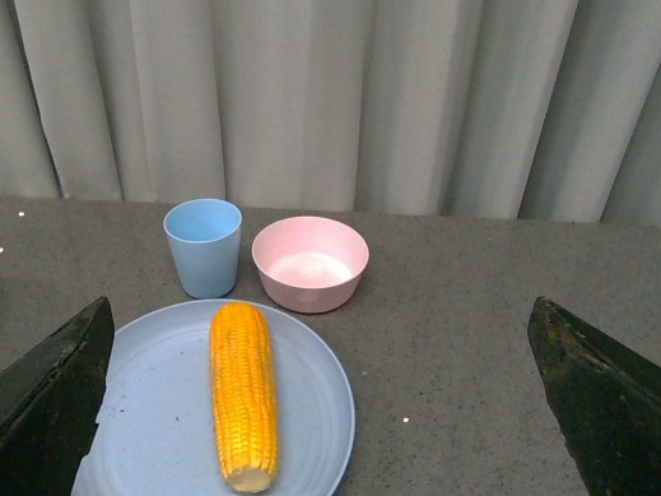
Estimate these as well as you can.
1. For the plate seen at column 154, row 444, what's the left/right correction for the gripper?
9.6 centimeters to the left
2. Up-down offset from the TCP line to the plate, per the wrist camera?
28.7 centimeters down
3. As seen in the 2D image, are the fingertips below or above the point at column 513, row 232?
below
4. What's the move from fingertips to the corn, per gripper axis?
3.0 centimeters to the left, then 24.0 centimeters down, then 19.5 centimeters forward
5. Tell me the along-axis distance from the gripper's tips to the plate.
16.2 centimeters
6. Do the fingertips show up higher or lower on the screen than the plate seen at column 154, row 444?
higher
